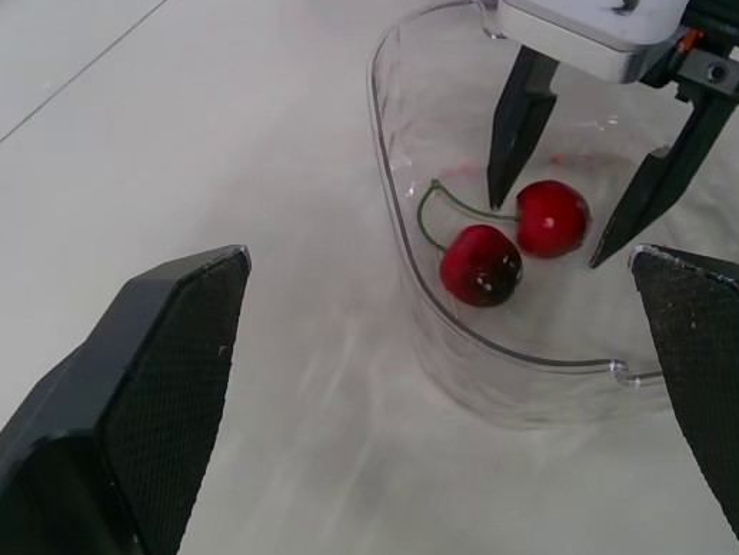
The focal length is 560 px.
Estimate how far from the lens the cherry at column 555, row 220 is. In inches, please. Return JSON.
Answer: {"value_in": 8.4}
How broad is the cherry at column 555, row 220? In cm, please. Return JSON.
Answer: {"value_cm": 2.7}
